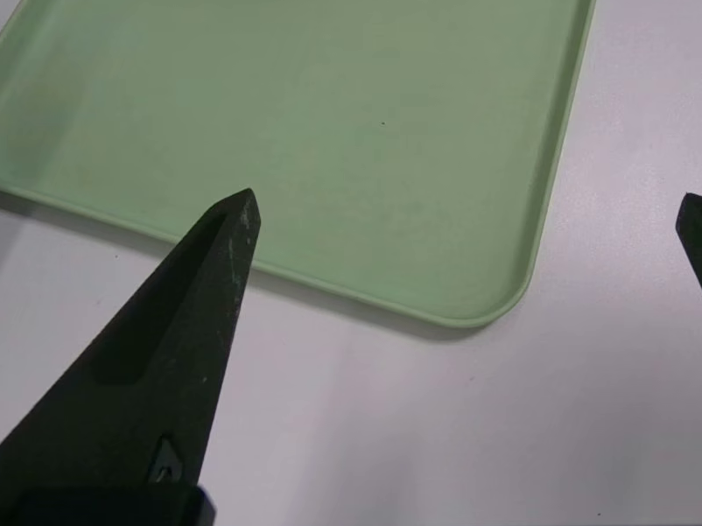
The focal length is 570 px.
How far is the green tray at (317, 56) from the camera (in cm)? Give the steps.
Physical size ~ 27.4 cm
Edge pixels: (21, 3), (564, 127)
Size in the image = sqrt((564 - 21)**2 + (127 - 3)**2) = 557 px
Distance = focal length * physical size / size in the image = 570 * 27.4 / 557 = 28.0 cm
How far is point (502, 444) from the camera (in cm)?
24.1
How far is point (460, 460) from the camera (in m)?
0.238
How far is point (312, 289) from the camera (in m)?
0.254
